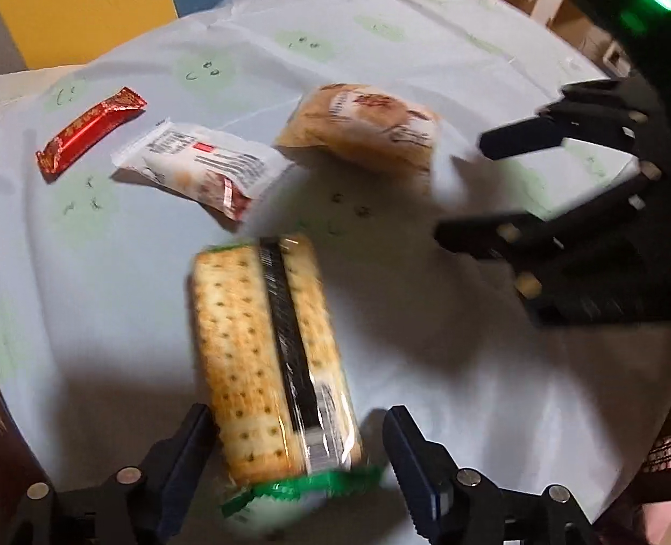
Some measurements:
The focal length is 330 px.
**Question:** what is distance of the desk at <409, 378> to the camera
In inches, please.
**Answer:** 5.0 inches

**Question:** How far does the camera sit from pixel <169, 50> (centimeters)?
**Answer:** 20.7 centimeters

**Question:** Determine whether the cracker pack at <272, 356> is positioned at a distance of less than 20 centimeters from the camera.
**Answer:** yep

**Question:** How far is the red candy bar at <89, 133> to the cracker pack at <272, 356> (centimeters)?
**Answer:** 18.1 centimeters

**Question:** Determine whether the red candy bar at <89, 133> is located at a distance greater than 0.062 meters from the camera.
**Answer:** yep

